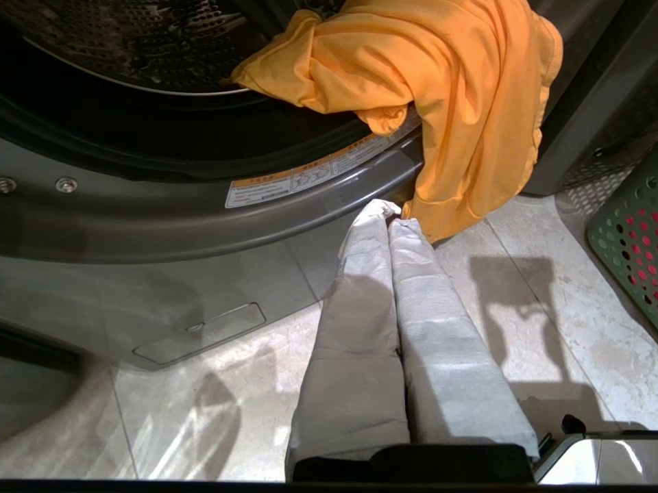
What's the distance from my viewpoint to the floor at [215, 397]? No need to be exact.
0.69 m.
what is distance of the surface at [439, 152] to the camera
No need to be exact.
Maybe 0.44 m.
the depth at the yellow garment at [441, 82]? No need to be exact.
It's about 0.37 m away.
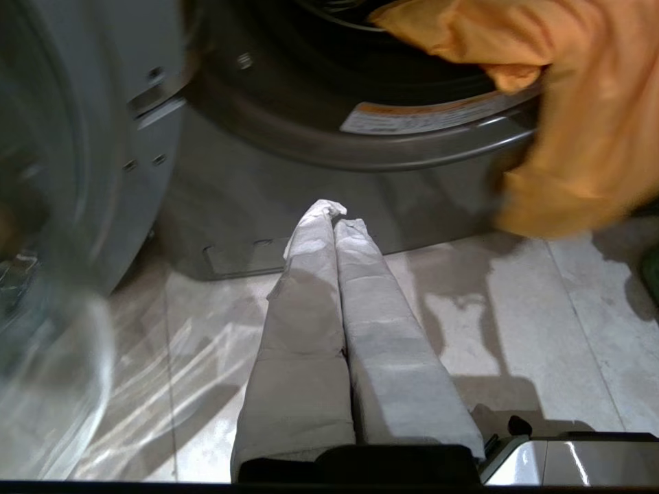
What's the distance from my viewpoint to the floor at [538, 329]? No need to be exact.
0.75 m.
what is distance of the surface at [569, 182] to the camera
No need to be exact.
Maybe 0.54 m.
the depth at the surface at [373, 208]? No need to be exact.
It's about 0.61 m away.
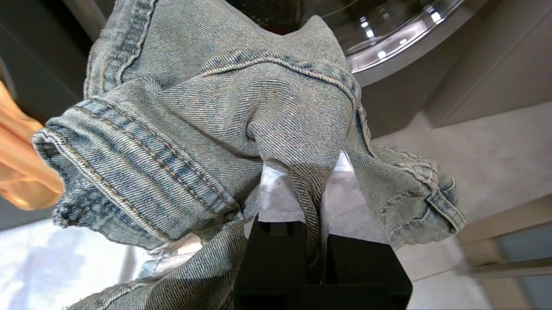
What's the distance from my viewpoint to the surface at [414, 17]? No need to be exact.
0.44 m.
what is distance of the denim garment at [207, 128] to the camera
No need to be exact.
Maybe 0.13 m.
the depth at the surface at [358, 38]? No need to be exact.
It's about 0.45 m away.
